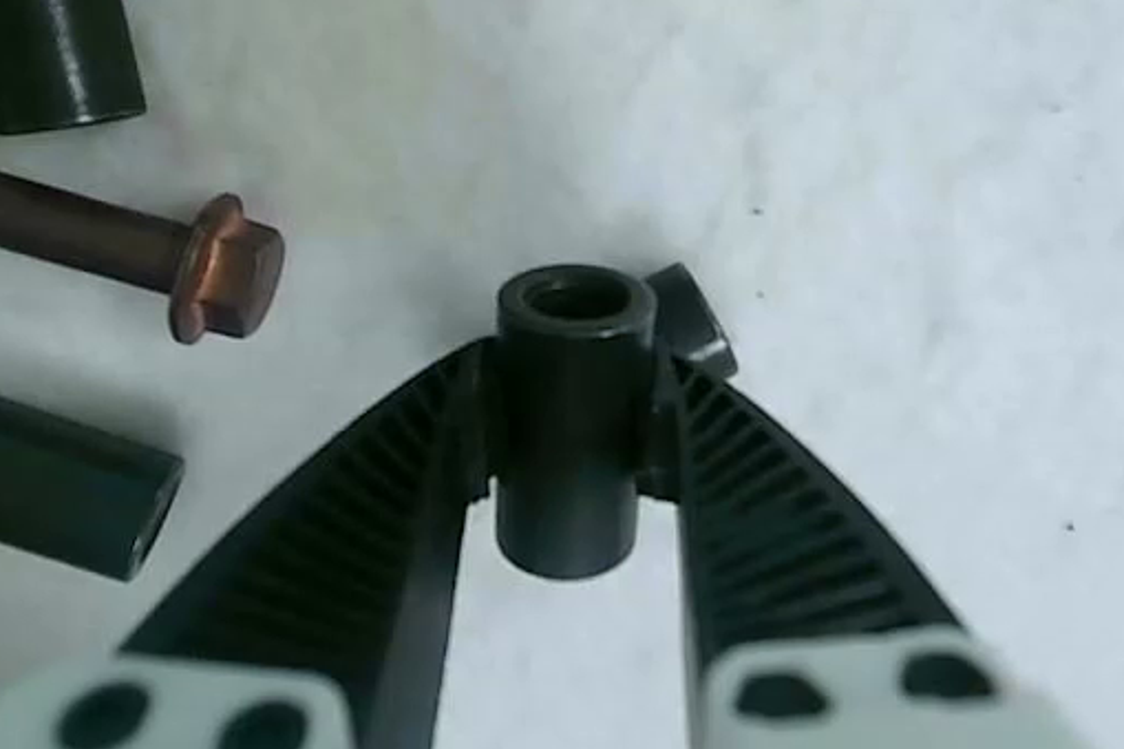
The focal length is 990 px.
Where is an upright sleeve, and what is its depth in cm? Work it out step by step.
Pixel: (570, 471)
Opposite edges: (574, 580), (578, 266)
Apparent span = √((578 - 574)² + (580 - 266)²) = 314 px
Actual span ≈ 4.0 cm
Distance = focal length × actual span / apparent span = 990 × 4.0 / 314 = 12.6 cm
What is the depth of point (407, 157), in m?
0.140
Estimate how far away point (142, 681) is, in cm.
7.4
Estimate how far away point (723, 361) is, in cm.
14.4
